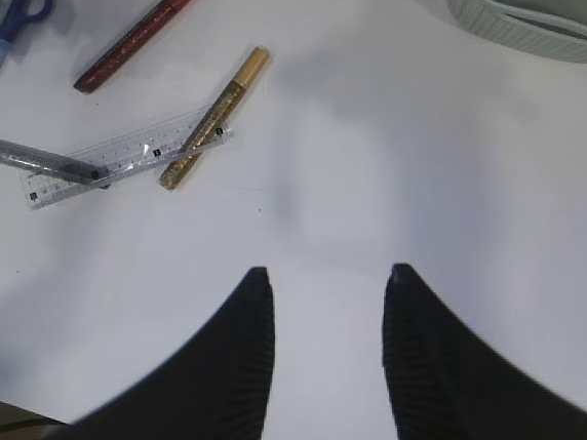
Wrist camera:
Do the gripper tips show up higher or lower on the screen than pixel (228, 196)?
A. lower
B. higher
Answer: A
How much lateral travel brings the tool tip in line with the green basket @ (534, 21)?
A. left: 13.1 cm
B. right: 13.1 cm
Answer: B
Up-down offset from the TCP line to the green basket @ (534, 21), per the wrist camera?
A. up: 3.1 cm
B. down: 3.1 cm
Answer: A
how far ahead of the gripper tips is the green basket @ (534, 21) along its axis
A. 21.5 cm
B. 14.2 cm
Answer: A
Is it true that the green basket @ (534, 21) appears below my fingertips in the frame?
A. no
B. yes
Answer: A
